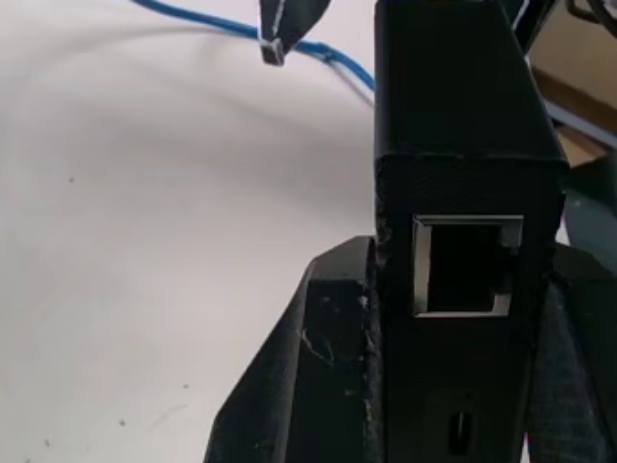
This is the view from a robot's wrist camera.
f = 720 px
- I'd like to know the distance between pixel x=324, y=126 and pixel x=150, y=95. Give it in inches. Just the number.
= 3.2
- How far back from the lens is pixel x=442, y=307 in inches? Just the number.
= 3.3
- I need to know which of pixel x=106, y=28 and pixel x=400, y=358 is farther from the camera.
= pixel x=106, y=28
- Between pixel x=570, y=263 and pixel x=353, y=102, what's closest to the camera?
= pixel x=570, y=263
